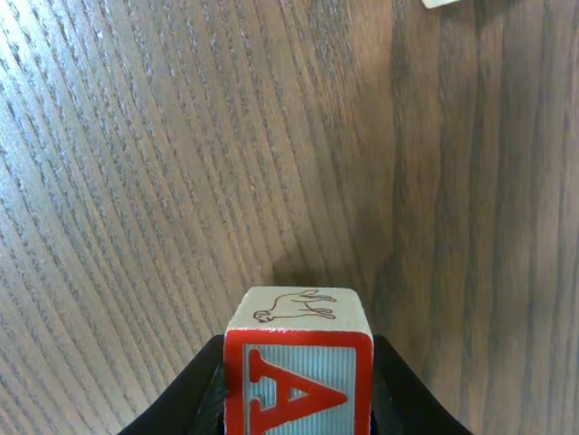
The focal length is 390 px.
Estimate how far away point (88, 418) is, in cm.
12.1
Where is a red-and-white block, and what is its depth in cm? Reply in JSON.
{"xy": [297, 342], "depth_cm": 7.5}
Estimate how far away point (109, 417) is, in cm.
12.2
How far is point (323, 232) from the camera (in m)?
0.12
